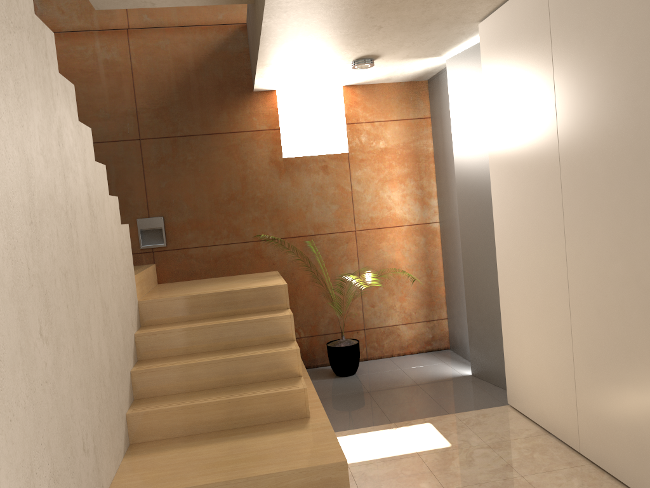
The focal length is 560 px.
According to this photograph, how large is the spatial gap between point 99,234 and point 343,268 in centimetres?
254

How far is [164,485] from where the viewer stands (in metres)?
2.69

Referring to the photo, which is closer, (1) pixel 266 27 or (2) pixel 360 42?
(1) pixel 266 27

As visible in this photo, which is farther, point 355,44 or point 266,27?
point 355,44

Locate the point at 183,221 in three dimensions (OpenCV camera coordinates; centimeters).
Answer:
(-124, -20, 492)

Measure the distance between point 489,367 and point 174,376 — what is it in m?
2.33

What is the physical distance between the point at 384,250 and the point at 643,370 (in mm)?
2957

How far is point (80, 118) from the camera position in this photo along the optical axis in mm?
4749

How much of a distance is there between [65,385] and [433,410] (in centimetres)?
247

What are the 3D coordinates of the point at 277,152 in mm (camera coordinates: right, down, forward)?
(-421, -812, 5015)

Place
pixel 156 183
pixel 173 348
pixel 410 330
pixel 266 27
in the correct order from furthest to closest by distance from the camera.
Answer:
pixel 410 330 > pixel 156 183 > pixel 173 348 > pixel 266 27

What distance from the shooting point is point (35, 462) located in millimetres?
1873

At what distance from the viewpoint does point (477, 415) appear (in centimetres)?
362

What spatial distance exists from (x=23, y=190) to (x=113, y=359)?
134 centimetres

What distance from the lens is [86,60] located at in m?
4.73

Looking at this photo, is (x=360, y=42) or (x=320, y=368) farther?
(x=320, y=368)

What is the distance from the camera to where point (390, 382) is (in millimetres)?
4534

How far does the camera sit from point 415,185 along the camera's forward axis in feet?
17.1

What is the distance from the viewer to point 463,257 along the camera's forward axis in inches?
175

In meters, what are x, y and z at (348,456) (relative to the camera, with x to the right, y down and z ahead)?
(0.14, 1.21, 3.20)

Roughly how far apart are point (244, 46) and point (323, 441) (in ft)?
11.3

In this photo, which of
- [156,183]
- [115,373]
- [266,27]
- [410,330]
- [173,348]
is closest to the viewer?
[115,373]

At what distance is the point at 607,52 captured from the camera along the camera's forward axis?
2419 millimetres
